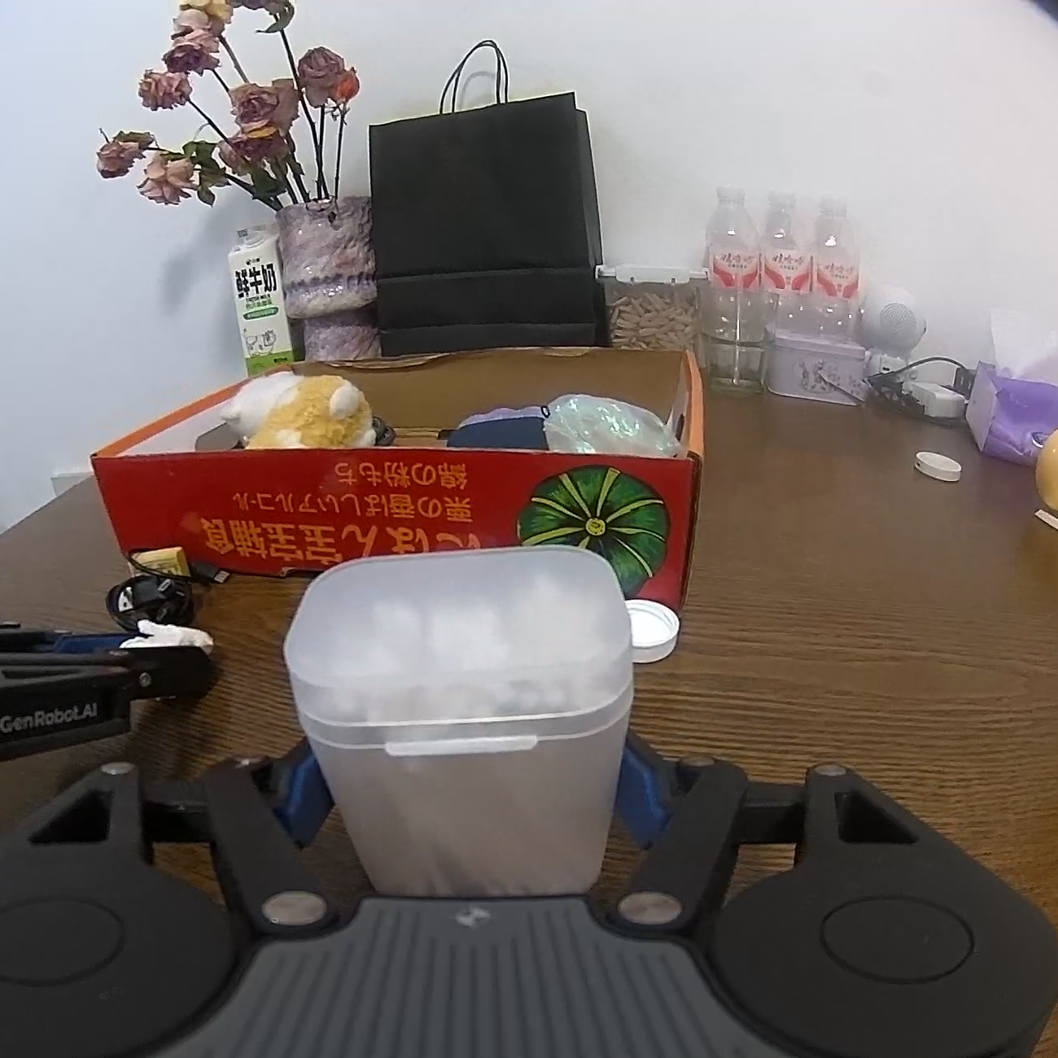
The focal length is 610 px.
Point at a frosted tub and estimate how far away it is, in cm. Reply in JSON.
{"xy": [462, 717], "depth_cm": 9.4}
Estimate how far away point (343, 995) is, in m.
0.043
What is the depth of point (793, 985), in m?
0.041
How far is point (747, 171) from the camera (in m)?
0.530
